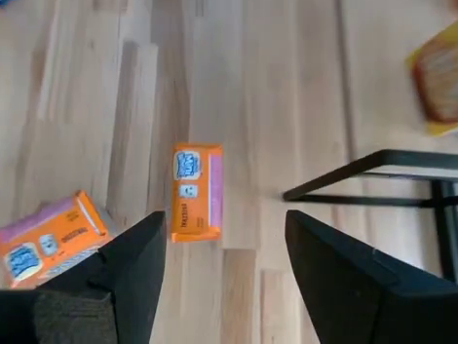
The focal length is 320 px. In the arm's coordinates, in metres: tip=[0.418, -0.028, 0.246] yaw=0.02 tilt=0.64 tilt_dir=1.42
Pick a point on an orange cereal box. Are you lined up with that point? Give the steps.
Orange cereal box: at (197, 165)
Where the gripper would land, going straight down: (192, 241)
Offset right in the image ≈ 0.002 m
Offset up in the image ≈ 0.057 m
Image right, in the arm's axes = (cos(yaw), sin(yaw)) = (cos(0.02), sin(0.02)) = (1.000, 0.020)
Image up, in the arm's axes = (-sin(yaw), cos(yaw)) = (-0.020, 1.000)
Move = offset right * image right + offset up * image up = 0.002 * (1.000, 0.020) + 0.057 * (-0.020, 1.000) = (0.001, 0.057) m
Goal = tip + move = (0.418, -0.028) + (0.001, 0.057) = (0.419, 0.029) m
Length of the move = sqrt(0.001^2 + 0.057^2) = 0.057 m
Lined up (within 0.02 m)? 0.057 >= 0.02, so no
